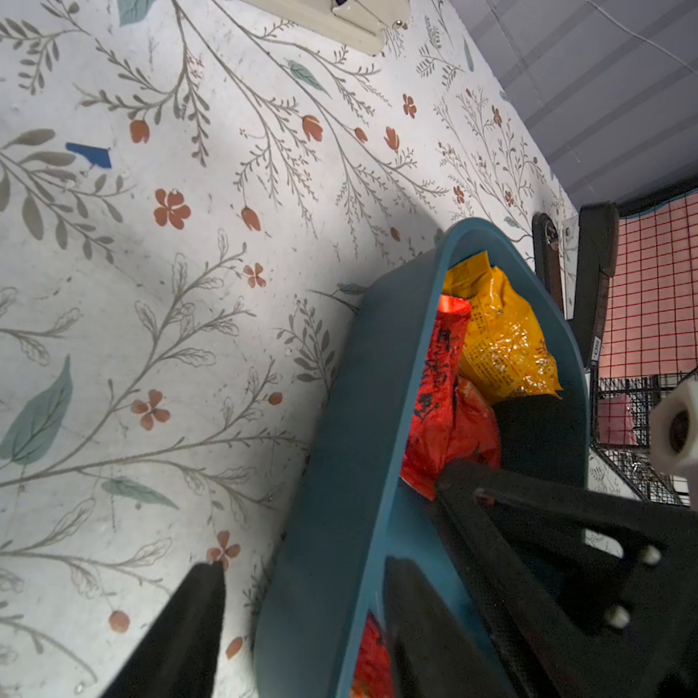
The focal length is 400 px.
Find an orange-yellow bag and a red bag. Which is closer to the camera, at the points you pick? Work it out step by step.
Orange-yellow bag: at (506, 359), depth ~ 22.4 cm
Red bag: at (443, 433), depth ~ 17.9 cm
Comparison: 17.9 < 22.4
Answer: red bag
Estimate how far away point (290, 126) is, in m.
0.213
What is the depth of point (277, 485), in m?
0.180
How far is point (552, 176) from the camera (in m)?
0.442
